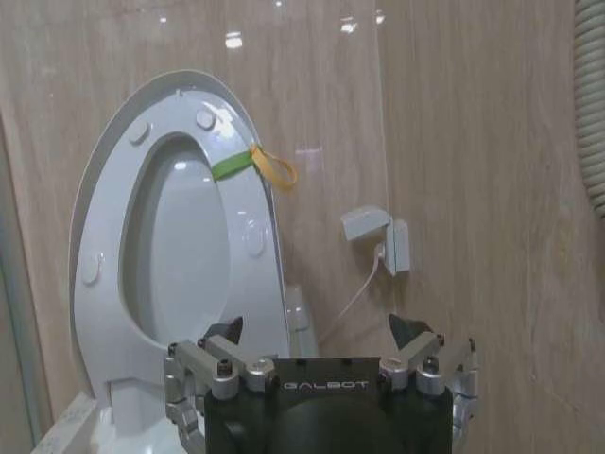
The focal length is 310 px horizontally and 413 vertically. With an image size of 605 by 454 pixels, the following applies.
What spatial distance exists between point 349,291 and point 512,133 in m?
0.55

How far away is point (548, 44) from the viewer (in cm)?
29.8

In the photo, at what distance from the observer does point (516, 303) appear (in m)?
0.39

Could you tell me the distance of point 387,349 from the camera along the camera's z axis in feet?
2.80

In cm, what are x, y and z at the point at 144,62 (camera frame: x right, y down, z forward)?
(-44.5, -34.7, 83.5)

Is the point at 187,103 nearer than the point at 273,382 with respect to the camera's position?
No

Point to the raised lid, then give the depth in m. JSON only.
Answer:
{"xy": [180, 255], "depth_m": 0.598}

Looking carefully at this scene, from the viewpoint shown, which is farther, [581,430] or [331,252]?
[331,252]

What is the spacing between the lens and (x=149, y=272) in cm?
58.8

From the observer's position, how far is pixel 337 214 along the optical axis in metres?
0.85

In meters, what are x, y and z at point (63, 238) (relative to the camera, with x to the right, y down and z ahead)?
(-0.683, 0.016, 0.852)

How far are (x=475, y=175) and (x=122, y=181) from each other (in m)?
0.61

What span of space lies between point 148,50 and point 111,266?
0.52 m

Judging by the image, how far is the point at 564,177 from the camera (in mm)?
294

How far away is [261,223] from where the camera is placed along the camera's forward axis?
52.4cm

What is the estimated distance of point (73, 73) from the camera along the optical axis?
834 mm

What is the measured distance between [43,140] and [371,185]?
3.017ft
